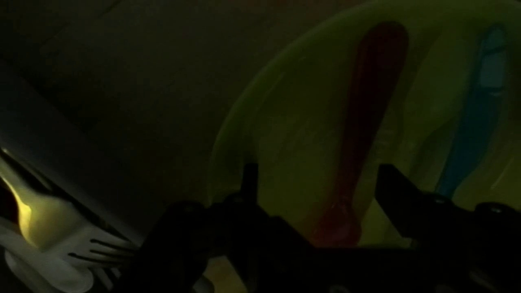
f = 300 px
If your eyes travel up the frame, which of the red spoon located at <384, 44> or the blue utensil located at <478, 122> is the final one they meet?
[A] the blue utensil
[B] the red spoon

[B]

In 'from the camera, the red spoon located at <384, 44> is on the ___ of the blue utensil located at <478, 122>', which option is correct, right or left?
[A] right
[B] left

[B]

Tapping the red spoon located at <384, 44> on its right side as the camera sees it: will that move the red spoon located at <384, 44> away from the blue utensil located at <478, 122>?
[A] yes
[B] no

[A]

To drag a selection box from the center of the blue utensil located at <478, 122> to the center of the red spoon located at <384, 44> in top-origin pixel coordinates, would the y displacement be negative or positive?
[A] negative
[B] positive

[A]

